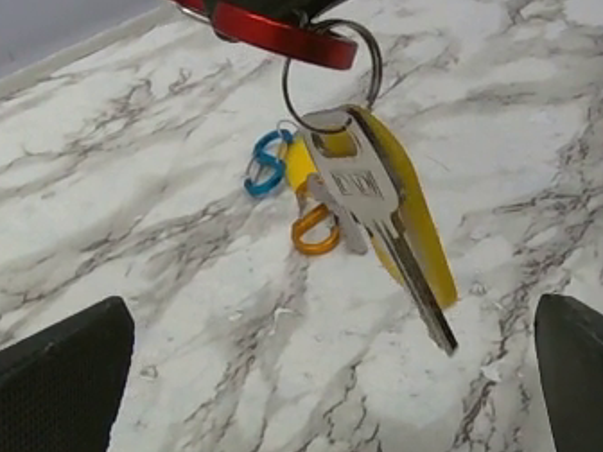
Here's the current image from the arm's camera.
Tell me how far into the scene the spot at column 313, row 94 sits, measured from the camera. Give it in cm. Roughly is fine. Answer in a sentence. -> From the lens, the spot at column 313, row 94 is about 44 cm away.
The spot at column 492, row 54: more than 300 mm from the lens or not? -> yes
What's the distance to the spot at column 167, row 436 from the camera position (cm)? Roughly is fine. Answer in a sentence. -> The estimated depth of the spot at column 167, row 436 from the camera is 26 cm.
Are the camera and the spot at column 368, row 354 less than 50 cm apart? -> yes
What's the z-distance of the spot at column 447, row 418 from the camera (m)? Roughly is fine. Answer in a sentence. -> Seen from the camera, the spot at column 447, row 418 lies at a depth of 0.25 m.
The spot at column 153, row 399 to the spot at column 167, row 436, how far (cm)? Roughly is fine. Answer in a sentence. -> Measured in 3D, the distance from the spot at column 153, row 399 to the spot at column 167, row 436 is 2 cm.
